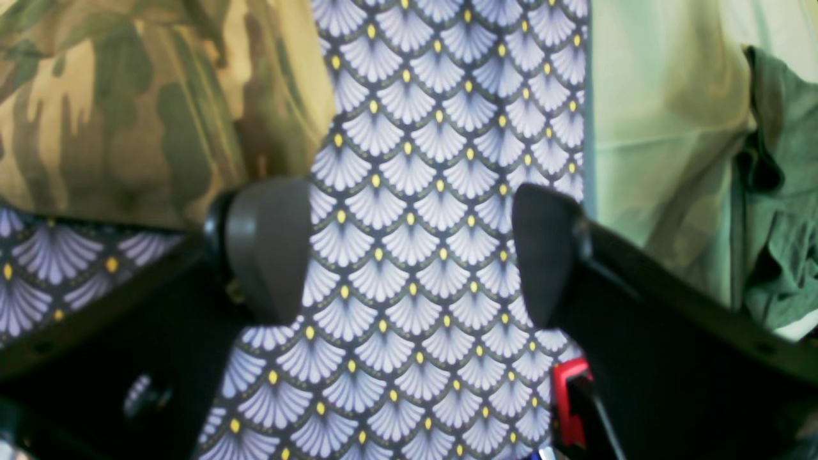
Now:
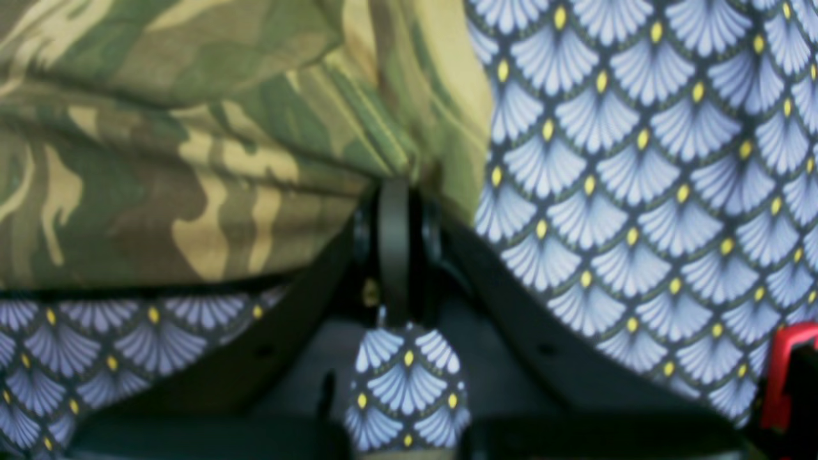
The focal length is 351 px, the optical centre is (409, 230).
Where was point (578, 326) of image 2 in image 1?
[419, 393]
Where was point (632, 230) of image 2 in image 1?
[446, 316]
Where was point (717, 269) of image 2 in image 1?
[506, 335]
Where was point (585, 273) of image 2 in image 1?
[419, 353]
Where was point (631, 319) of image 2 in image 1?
[456, 381]
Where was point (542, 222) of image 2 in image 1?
[383, 320]
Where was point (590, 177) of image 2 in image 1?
[413, 284]
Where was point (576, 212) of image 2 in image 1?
[406, 309]
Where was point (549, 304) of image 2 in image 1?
[396, 381]
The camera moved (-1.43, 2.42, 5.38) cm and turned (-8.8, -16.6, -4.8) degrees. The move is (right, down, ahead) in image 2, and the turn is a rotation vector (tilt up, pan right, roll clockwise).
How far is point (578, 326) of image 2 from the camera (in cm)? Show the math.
Same point in image 1: (419, 393)
Lens distortion: small
With the camera's turn undone = (419, 393) rotated by (8.8, 16.6, 4.8) degrees = (509, 341)
Disparity in x = 509 - 578 = -69 px
Pixels from centre = 509 - 409 = 100 px
Depth = (focal length * move right - pixels from centre * move ahead) / disparity = (351 * (-1.43) - 100 * 5.38) / (-69) = (-501.93 - 538) / (-69) = -1039.93 / (-69) = 15.1 cm
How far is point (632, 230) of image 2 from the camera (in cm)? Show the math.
Same point in image 1: (446, 316)
Lens distortion: small
With the camera's turn undone = (446, 316) rotated by (8.8, 16.6, 4.8) degrees = (547, 272)
Disparity in x = 547 - 632 = -85 px
Pixels from centre = 547 - 409 = 138 px
Depth = (focal length * move right - pixels from centre * move ahead) / disparity = (351 * (-1.43) - 138 * 5.38) / (-85) = (-501.93 - 742.44) / (-85) = -1244.37 / (-85) = 14.6 cm
